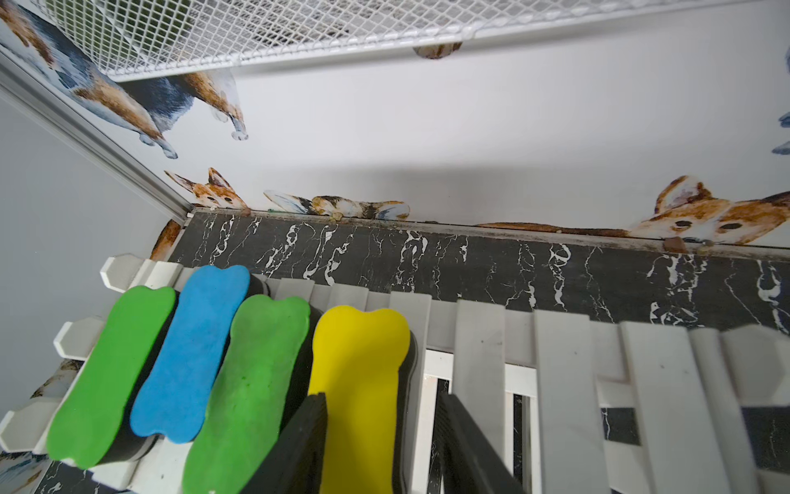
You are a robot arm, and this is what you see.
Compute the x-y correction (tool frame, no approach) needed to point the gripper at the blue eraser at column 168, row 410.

left: 8.7 cm, then down: 1.6 cm

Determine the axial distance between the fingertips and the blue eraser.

around 0.9 cm

